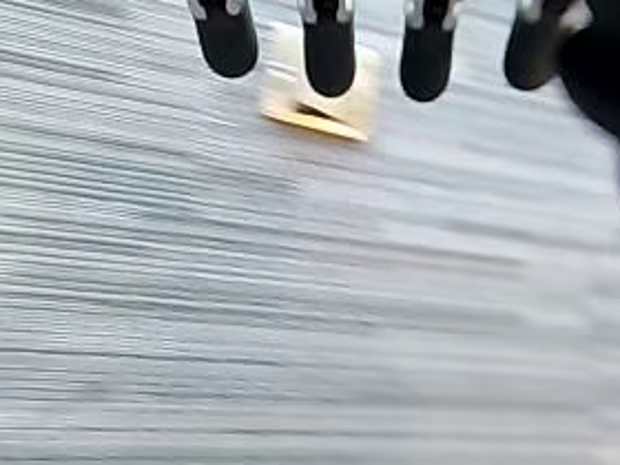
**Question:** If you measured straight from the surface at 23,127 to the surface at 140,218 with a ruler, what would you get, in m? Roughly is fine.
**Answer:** 0.12 m.

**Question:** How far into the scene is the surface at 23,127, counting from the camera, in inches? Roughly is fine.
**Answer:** 25 in.

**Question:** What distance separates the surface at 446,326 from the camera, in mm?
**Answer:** 704 mm.

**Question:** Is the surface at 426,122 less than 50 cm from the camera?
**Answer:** No.

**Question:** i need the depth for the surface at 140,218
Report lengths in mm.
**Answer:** 652 mm.

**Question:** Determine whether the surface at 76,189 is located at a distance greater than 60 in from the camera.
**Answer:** No.

